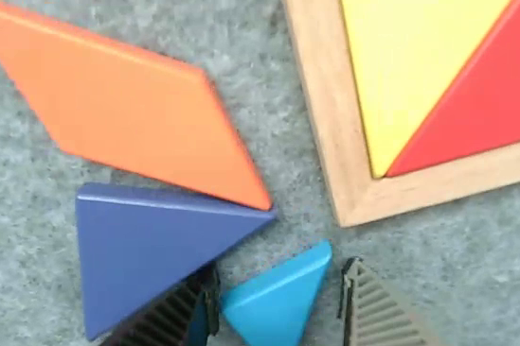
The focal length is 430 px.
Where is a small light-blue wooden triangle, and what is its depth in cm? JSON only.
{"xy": [272, 315], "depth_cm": 11.6}
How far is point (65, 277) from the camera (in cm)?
12.1
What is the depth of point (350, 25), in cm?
8.3
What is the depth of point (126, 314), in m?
0.115
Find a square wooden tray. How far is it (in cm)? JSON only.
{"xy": [321, 140], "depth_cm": 9.4}
